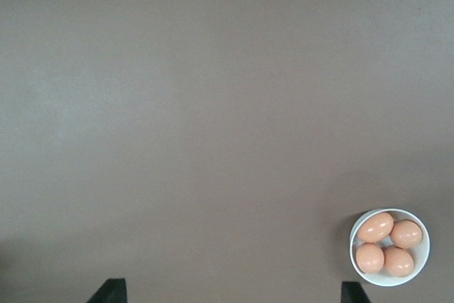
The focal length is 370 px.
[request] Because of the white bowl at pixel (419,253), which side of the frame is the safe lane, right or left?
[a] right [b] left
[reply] b
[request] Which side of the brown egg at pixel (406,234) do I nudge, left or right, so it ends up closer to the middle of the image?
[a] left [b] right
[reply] b
